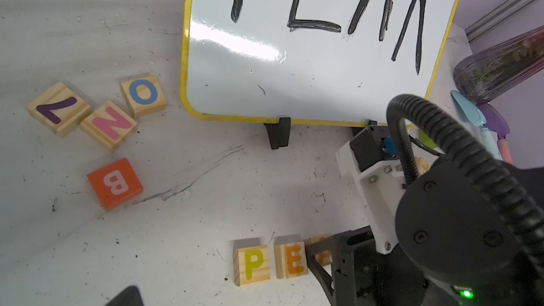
Tell me the along-axis distance from the gripper's tips to the whiteboard seen at 273,58.
22.9cm
Tell me the along-axis distance from the gripper's tips to the block seen at 60,109.
14.5cm
In camera terms, does the TCP go up or down to point at the whiteboard seen at 273,58?
up
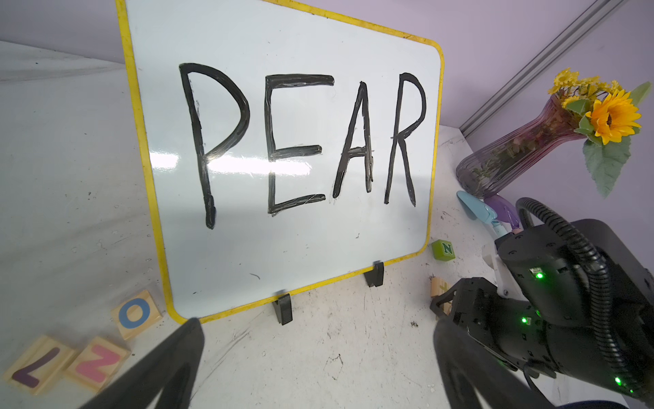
Tell me the along-axis distance from the gripper's tips to the block seen at 135,316.
8.3cm
Tell me the along-axis distance from the gripper's tips to the whiteboard seen at 253,73.
17.4cm
In camera terms, does the TCP go up or down to point at the whiteboard seen at 253,73?
up
